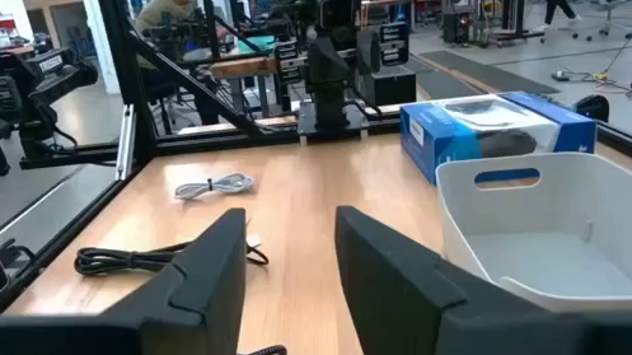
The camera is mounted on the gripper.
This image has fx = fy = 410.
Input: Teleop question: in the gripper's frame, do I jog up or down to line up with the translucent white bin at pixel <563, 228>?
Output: Down.
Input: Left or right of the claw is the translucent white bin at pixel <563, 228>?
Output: Right.
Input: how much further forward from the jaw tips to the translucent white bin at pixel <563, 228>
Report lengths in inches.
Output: 10.0 in.
